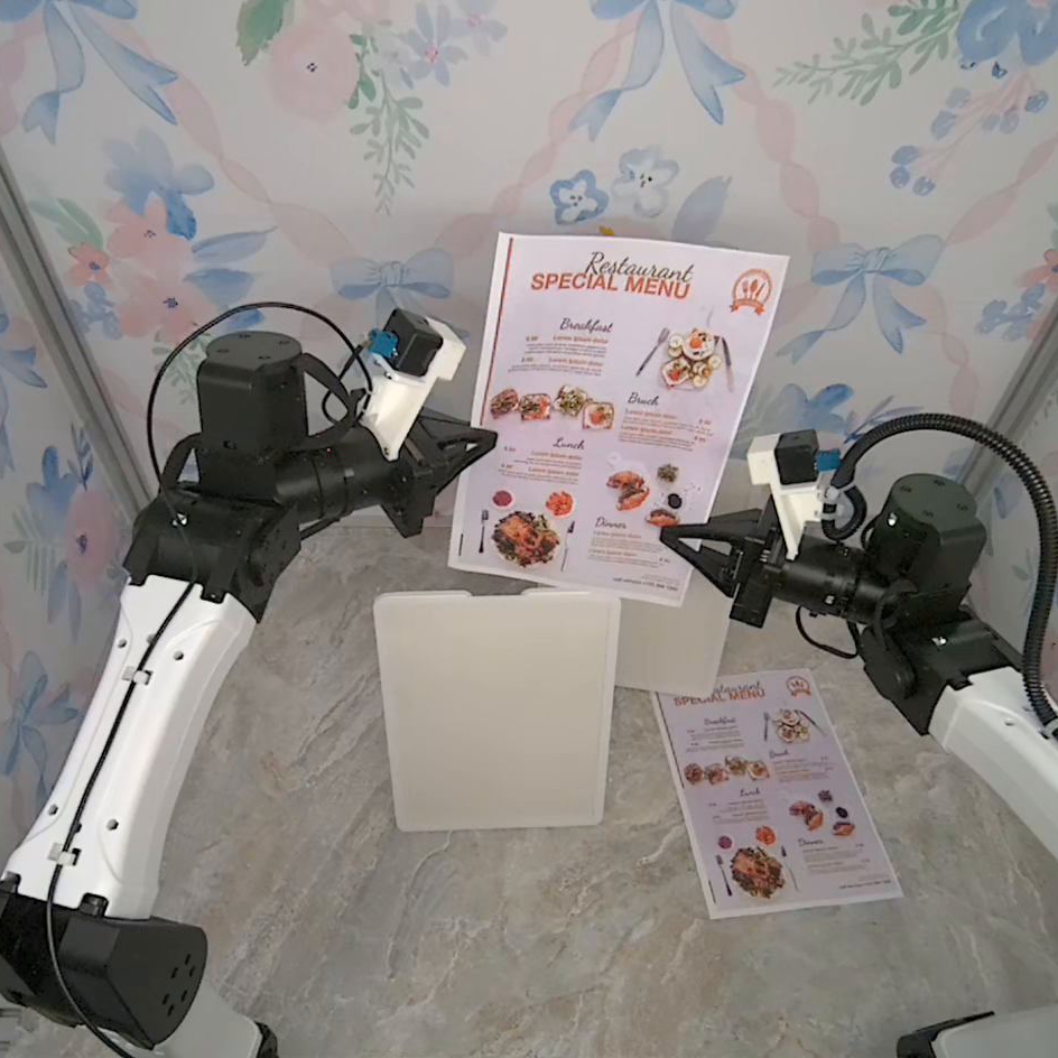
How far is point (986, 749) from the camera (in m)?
0.542
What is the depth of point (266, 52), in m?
0.804
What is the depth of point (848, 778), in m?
0.975
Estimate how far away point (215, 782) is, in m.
0.974
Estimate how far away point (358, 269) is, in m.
0.971
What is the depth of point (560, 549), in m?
0.717
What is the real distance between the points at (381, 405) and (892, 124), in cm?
66.0
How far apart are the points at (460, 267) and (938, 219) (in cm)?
53.5
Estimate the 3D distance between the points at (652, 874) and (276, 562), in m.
0.588
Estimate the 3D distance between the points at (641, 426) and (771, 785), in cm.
51.0
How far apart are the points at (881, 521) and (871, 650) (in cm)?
9.4
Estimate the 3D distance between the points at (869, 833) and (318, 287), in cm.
89.2
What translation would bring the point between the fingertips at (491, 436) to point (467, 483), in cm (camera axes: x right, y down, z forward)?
-2.0, 3.3, 2.9
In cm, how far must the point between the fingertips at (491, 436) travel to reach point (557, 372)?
7.2
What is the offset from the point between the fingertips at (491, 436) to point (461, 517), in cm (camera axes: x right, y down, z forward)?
-2.6, 5.8, 5.1
